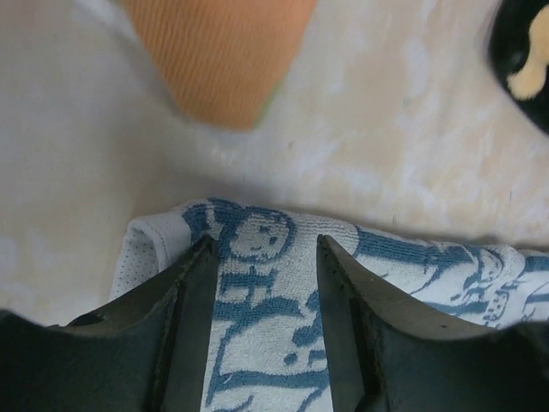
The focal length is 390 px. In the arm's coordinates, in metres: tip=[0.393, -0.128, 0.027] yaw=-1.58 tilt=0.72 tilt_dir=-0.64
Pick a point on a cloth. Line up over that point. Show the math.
Cloth: at (497, 285)
Going straight down, the gripper lands at: (260, 241)
Gap right in the image ≈ 0.172 m
Gap up in the image ≈ -0.067 m
Image right, in the arm's axes = (cos(yaw), sin(yaw)) = (cos(-1.58), sin(-1.58)) = (-0.009, -1.000)
Image up, in the arm's axes = (-sin(yaw), cos(yaw)) = (1.000, -0.009)
Move = gap right * image right + gap up * image up = 0.172 * (-0.009, -1.000) + (-0.067) * (1.000, -0.009) = (-0.069, -0.171) m
New position = tip + move = (0.393, -0.128) + (-0.069, -0.171) = (0.324, -0.299) m
Length of the move = sqrt((-0.069)^2 + (-0.171)^2) = 0.184 m
Already lined up (within 0.02 m)? 0.184 >= 0.02, so no
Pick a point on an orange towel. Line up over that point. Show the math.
Orange towel: at (218, 25)
Going straight down, the gripper lands at: (260, 241)
Gap right in the image ≈ -0.023 m
Gap up in the image ≈ 0.075 m
Image right, in the arm's axes = (cos(yaw), sin(yaw)) = (cos(-1.58), sin(-1.58)) = (-0.009, -1.000)
Image up, in the arm's axes = (-sin(yaw), cos(yaw)) = (1.000, -0.009)
Move = gap right * image right + gap up * image up = -0.023 * (-0.009, -1.000) + 0.075 * (1.000, -0.009) = (0.075, 0.022) m
New position = tip + move = (0.393, -0.128) + (0.075, 0.022) = (0.468, -0.106) m
Length of the move = sqrt(0.075^2 + 0.022^2) = 0.078 m
Already lined up (within 0.02 m)? 0.078 >= 0.02, so no
